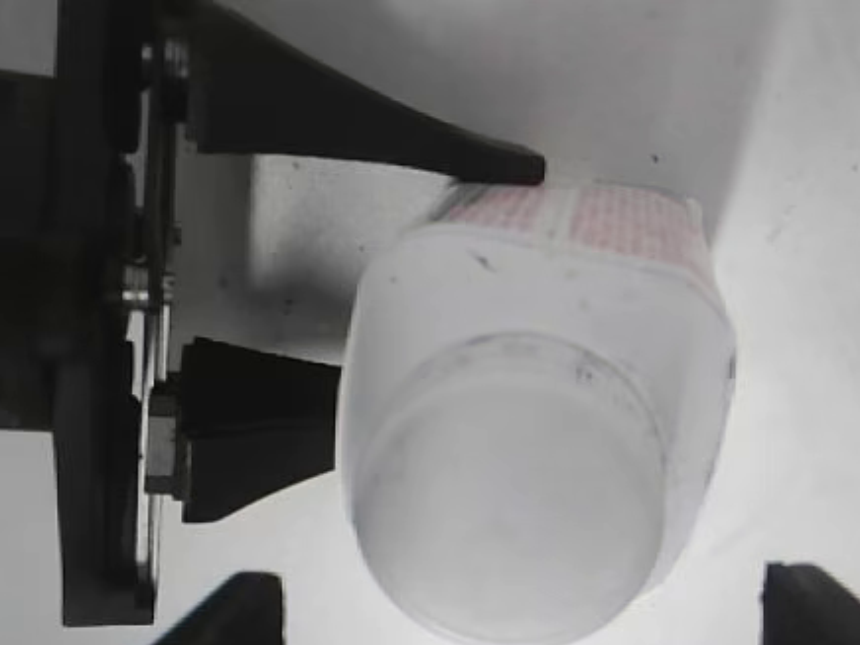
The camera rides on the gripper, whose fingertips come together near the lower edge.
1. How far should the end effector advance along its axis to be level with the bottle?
Approximately 2.6 cm.
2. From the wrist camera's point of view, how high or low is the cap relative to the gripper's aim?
Up by 1.9 cm.
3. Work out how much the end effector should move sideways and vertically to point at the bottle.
Right by 2.3 cm and up by 2.8 cm.
